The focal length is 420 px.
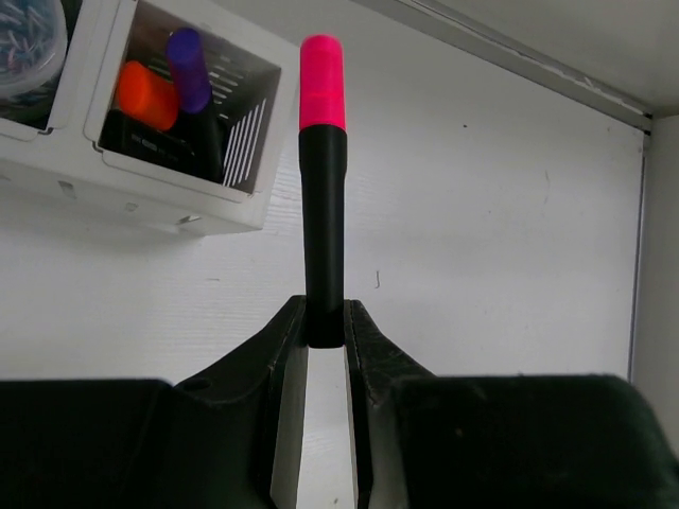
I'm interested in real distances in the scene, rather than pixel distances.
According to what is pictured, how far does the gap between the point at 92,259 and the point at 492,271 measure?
0.427 m

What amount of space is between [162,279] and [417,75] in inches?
12.93

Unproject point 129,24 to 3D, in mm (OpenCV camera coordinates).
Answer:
(-98, -108, 189)

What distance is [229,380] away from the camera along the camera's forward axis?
2.98 inches

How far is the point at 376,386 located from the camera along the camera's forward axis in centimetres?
7.1

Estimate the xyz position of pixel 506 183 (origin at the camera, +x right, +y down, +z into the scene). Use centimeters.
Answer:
(20.7, -9.7, 52.2)

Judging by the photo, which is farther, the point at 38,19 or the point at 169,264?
the point at 169,264

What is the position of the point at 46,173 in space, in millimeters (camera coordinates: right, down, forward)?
(-129, -38, 179)

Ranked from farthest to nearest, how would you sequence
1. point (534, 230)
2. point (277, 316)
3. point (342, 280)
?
1. point (534, 230)
2. point (342, 280)
3. point (277, 316)

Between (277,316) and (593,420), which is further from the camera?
(277,316)

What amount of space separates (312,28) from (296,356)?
0.363 m

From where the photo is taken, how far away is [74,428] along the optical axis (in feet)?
0.104

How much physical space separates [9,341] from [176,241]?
0.413 ft

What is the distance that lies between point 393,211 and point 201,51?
26.4 cm

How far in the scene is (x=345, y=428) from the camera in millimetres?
412

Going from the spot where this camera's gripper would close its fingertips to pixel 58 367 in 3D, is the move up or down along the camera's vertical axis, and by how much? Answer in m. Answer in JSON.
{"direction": "down", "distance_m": 0.059}

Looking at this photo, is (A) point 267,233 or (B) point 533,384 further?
(A) point 267,233

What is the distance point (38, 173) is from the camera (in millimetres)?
183

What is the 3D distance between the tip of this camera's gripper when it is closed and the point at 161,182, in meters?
0.109

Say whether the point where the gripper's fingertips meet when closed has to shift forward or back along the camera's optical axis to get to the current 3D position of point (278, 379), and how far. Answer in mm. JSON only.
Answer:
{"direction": "back", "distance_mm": 71}

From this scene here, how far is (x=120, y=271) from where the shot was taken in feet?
1.000

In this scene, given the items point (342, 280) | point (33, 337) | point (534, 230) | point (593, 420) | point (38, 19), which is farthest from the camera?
point (534, 230)

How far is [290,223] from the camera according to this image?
37.3cm

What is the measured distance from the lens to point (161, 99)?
21.8cm

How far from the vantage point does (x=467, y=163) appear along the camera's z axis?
1.592 feet

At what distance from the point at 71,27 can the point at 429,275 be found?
37.2cm

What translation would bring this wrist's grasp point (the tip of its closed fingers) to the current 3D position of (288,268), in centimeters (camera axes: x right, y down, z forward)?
(-4.3, -0.9, 22.4)
